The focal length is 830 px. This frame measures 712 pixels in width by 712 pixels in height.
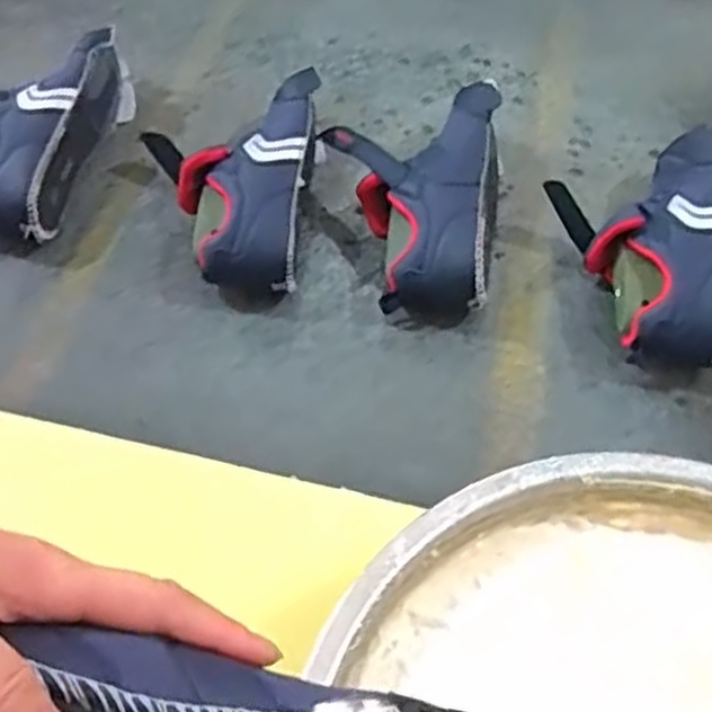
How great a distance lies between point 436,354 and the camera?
64.3 cm

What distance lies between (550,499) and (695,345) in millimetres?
238

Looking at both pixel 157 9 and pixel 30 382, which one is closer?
pixel 30 382

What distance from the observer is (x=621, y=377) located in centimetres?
63.4

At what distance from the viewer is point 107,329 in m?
0.639

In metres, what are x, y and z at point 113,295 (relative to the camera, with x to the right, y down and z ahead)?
(-0.190, -0.047, 0.657)

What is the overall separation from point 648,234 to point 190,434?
37.9cm

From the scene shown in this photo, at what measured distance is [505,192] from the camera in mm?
756

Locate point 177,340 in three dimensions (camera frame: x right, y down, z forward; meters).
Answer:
(-0.135, -0.011, 0.633)

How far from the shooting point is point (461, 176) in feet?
2.175

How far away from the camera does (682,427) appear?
612 mm

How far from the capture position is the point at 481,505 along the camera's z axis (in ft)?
1.388

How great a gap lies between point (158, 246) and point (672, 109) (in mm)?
503

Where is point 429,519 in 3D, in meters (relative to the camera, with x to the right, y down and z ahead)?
(0.037, 0.082, 0.413)

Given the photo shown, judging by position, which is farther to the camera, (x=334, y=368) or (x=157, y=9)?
(x=157, y=9)

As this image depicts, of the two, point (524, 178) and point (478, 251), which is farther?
point (524, 178)

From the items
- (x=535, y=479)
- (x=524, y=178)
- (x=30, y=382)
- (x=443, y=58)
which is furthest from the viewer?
(x=443, y=58)

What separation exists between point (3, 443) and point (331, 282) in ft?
0.922

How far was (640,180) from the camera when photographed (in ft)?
2.485

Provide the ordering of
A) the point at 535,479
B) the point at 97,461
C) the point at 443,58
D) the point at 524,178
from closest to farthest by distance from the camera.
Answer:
the point at 535,479 < the point at 97,461 < the point at 524,178 < the point at 443,58

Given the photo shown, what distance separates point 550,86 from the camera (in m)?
0.842

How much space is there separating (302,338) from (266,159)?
0.471ft

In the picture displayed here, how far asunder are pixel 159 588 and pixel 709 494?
28.9 centimetres
